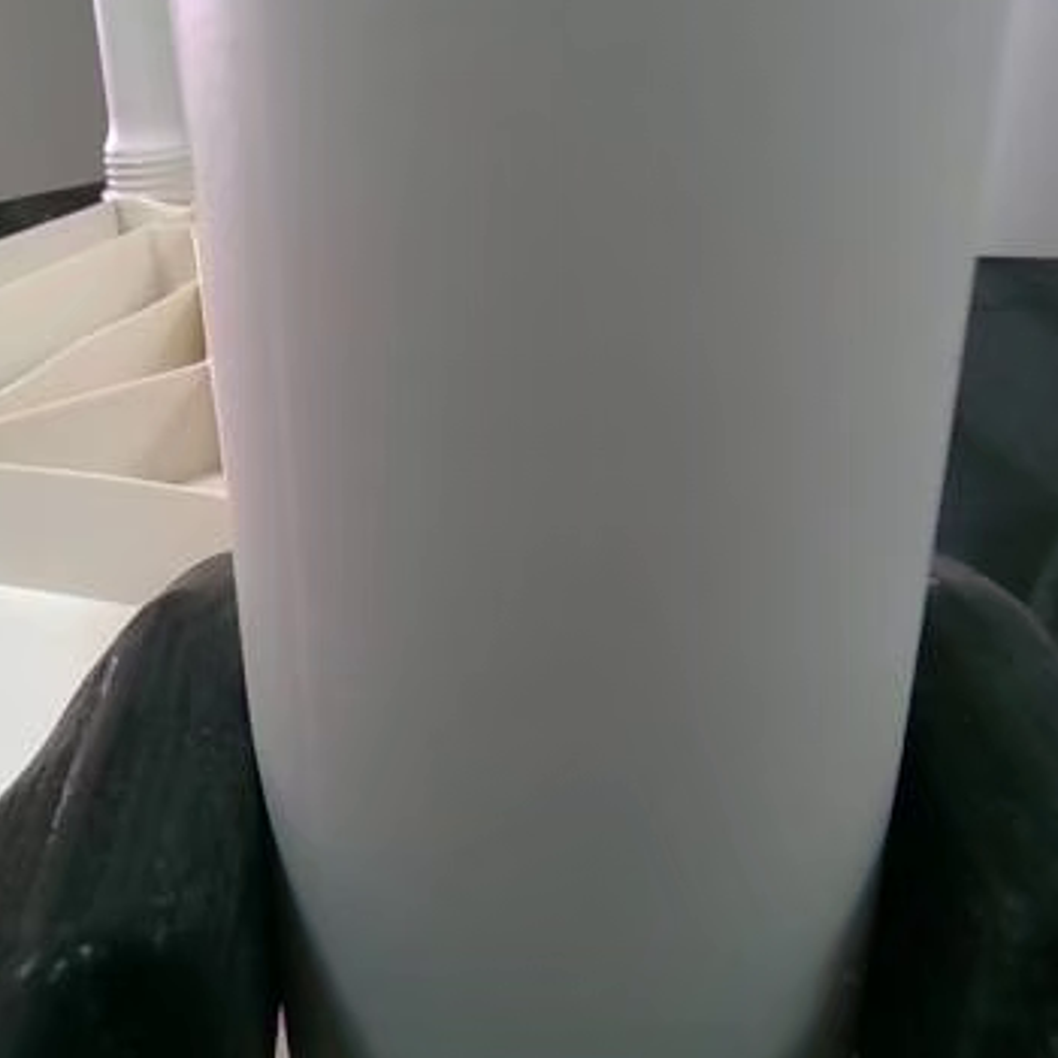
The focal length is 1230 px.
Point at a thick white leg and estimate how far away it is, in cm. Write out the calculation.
Location: (590, 902)
Edge pixels: (231, 480), (938, 480)
Size in the image = 938 − 231 = 707 px
Real size ≈ 3.4 cm
Depth = focal length × real size / size in the image = 1230 × 3.4 / 707 = 5.9 cm
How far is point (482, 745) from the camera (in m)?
0.055
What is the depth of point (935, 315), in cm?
5.5
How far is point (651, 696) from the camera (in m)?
0.054
